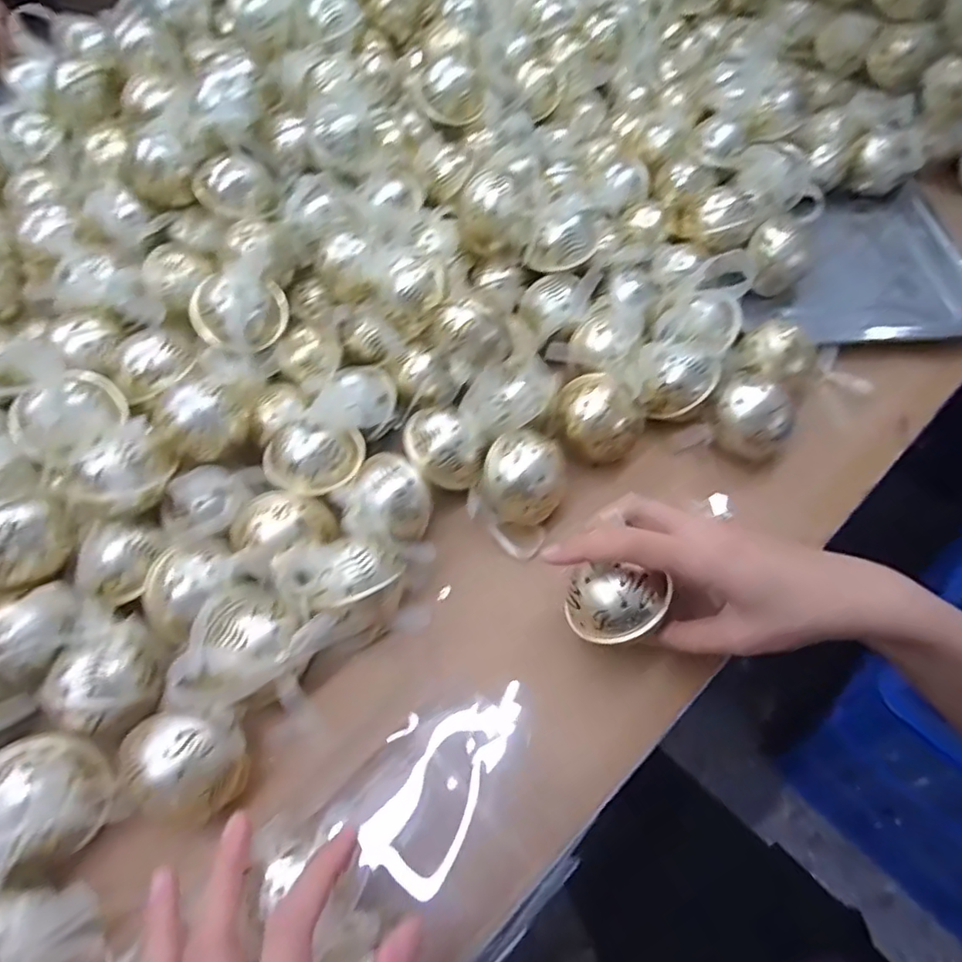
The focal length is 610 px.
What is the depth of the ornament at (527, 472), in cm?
39.6
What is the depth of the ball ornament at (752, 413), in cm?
41.3
